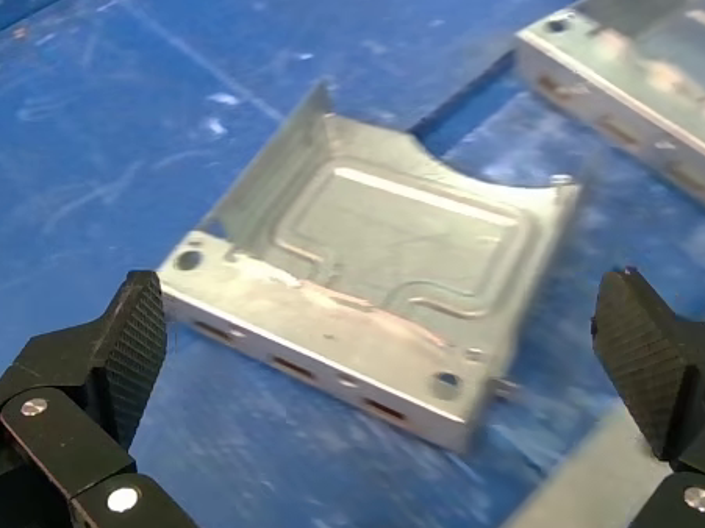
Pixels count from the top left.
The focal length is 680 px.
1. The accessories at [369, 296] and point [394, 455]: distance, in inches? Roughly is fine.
It comes to 2 in.
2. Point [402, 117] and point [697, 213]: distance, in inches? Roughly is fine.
It comes to 5 in.
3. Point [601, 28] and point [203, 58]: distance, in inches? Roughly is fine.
It comes to 7 in.
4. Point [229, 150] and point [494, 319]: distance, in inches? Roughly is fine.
It comes to 5 in.
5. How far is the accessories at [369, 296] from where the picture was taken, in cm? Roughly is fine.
Roughly 22 cm from the viewpoint.
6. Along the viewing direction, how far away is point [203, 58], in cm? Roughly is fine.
About 32 cm from the camera.
